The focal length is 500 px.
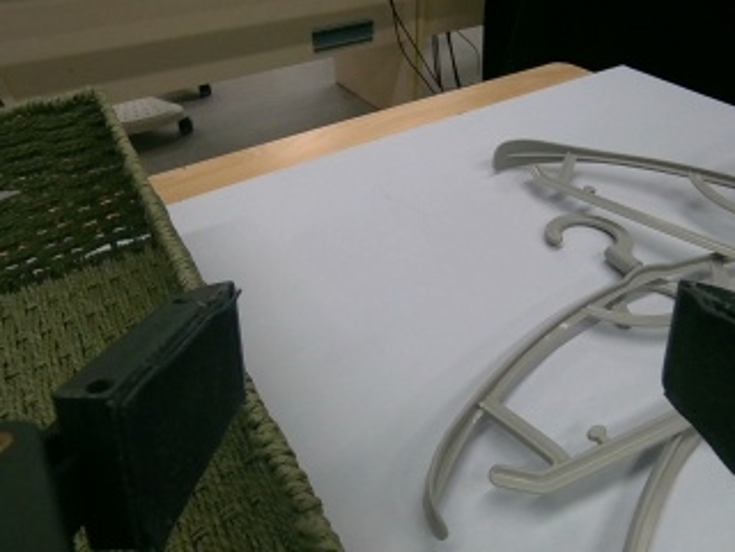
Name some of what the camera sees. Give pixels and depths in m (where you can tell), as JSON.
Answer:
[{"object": "hangers", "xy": [607, 311]}, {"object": "green woven basket", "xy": [33, 231], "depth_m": 0.340}]

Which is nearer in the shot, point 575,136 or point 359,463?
point 359,463

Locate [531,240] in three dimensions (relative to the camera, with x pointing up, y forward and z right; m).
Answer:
(0.028, 0.378, 0.127)

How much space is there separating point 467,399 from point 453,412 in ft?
0.040

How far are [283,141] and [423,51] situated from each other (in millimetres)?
1282

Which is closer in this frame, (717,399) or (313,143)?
(717,399)

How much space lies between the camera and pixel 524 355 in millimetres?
285

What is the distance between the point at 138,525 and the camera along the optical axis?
0.065 metres

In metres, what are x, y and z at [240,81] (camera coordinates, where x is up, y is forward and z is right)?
(0.832, 2.172, -0.541)

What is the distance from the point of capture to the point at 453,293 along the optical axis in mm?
339

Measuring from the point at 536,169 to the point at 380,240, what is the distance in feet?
0.572

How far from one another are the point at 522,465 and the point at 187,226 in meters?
0.306

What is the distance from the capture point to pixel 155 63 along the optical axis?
4.282ft

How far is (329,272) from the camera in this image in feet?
1.181

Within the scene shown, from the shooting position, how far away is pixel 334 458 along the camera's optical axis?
0.831 feet

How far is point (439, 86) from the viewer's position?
181.1 centimetres

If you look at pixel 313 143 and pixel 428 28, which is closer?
pixel 313 143

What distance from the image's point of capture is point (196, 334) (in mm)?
80
